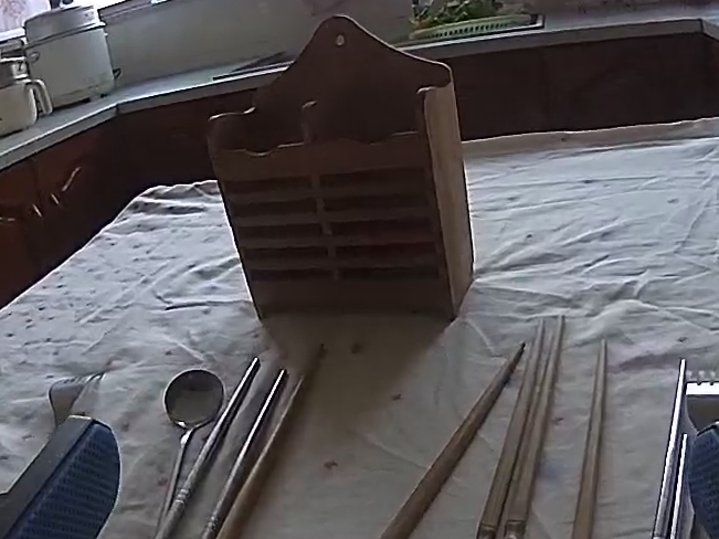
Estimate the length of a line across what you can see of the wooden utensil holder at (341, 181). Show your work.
True span ≈ 19.1 cm
Opposite edges: (322, 23), (353, 311)
Apparent span = √((353 - 322)² + (311 - 23)²) = 290 px
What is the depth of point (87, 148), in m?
1.52
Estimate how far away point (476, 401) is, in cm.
32.7
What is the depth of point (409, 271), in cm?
41.2
